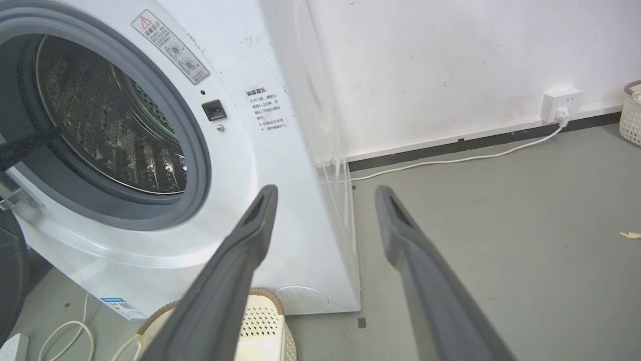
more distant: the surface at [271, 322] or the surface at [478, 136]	the surface at [478, 136]
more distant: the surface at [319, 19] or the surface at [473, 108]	the surface at [473, 108]
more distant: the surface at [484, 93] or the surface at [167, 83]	the surface at [484, 93]
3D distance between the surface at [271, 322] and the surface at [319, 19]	29.4 inches
